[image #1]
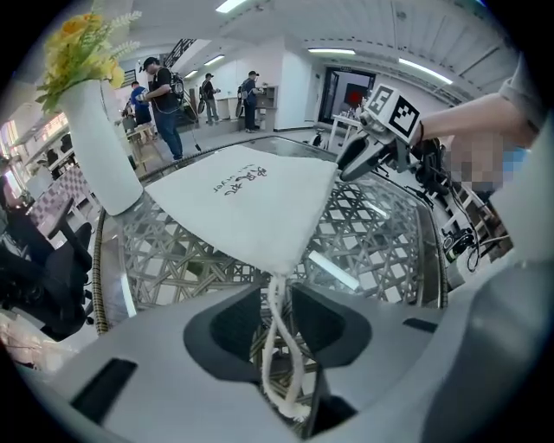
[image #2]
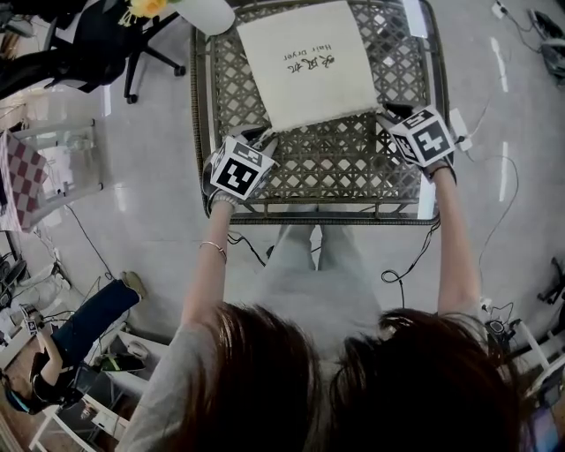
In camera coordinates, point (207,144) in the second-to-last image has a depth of 2537 mm.
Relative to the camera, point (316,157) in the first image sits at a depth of 377 mm.
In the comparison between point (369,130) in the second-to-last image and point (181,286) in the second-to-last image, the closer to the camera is point (181,286) in the second-to-last image.
